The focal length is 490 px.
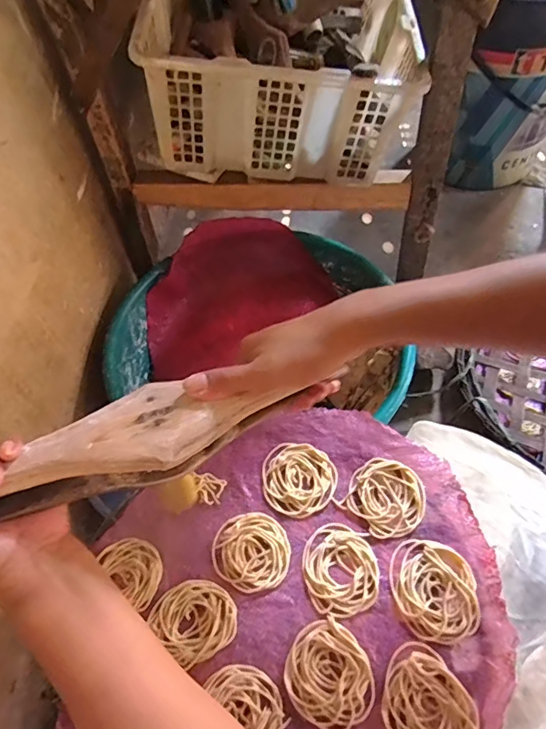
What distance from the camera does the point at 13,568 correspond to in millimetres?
320

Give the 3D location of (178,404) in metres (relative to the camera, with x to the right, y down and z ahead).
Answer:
(-0.068, 0.029, 0.356)

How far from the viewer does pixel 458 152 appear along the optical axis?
1.098 metres

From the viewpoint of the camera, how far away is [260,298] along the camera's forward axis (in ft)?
2.756

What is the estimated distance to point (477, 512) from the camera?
0.576 m

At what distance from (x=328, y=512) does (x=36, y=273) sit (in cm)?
44.8

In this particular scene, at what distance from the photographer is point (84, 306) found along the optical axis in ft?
2.371

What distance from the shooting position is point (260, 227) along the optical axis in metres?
0.824

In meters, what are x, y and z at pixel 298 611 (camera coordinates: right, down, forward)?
(0.022, 0.214, 0.429)

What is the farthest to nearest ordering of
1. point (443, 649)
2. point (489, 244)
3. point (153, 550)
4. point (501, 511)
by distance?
point (489, 244) → point (501, 511) → point (153, 550) → point (443, 649)

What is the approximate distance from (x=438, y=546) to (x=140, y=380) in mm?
520

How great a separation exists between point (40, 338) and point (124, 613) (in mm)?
390

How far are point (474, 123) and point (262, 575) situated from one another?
1000 mm

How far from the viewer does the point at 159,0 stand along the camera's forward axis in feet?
2.100

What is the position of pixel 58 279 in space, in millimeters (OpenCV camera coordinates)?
(-285, -112, 654)

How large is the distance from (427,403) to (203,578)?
0.505 meters

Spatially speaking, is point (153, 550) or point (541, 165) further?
point (541, 165)

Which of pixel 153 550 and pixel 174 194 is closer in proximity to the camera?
pixel 153 550

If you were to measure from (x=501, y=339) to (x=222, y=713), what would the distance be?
0.312 m

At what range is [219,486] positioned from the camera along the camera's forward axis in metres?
0.496

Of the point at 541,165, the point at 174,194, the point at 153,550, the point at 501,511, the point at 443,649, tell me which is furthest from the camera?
the point at 541,165

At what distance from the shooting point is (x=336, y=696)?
388 millimetres

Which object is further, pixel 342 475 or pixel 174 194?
pixel 174 194
